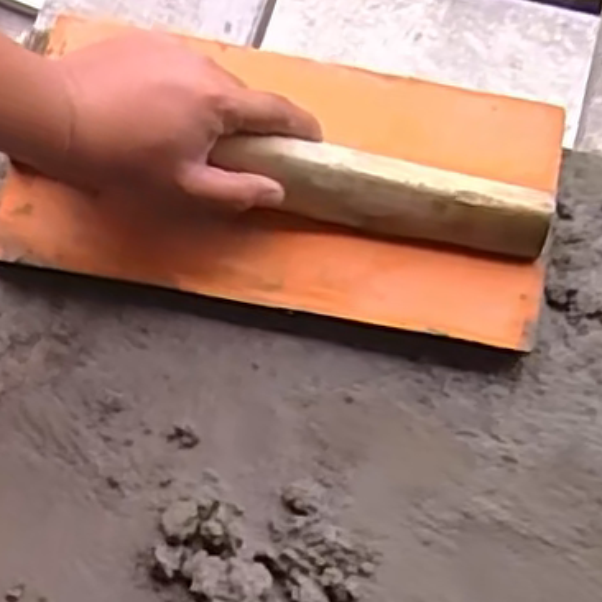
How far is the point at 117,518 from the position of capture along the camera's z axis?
1.882 feet

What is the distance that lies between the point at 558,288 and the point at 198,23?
1.007 feet

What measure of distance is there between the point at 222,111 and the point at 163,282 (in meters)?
0.116

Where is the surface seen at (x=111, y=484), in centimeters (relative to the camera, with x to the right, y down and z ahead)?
(-10.9, 10.4, 57.8)

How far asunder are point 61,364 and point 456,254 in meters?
0.245

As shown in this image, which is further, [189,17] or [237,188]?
[189,17]

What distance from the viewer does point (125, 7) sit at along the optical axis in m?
0.685

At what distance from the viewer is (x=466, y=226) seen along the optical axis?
0.584 metres

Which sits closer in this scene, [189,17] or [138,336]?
[138,336]

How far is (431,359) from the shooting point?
23.56 inches

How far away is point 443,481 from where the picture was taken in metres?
0.585

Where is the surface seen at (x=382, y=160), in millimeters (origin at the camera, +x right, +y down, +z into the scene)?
(49, -85, 592)

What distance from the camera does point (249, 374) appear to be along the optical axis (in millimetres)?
592

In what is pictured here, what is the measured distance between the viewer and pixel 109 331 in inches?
23.57

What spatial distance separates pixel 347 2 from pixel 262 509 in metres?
2.244

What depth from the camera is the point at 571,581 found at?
22.71 inches

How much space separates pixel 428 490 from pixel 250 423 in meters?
0.109

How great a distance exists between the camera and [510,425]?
59.4 cm

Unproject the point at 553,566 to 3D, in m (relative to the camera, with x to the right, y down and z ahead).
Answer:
(0.142, 0.148, 0.578)

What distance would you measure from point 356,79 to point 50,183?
0.655 feet
